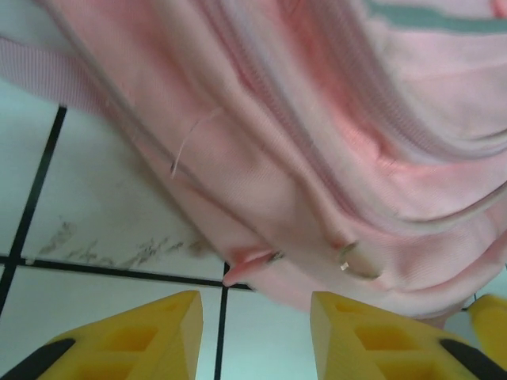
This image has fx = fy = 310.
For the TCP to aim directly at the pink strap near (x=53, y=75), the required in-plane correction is 9.8cm left and 5.6cm up.
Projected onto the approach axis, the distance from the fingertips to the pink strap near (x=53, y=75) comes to 9.1cm.
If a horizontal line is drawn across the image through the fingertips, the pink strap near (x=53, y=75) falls above it.
